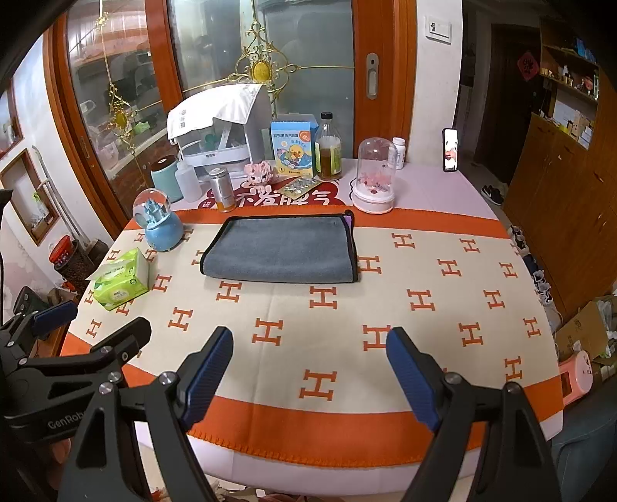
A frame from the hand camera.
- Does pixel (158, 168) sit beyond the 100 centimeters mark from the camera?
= no
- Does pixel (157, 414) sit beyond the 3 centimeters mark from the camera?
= yes
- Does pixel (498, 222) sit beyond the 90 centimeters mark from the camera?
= no
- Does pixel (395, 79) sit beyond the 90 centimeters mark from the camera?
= no
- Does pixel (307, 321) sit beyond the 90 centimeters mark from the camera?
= no
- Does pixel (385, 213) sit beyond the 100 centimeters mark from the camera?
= no
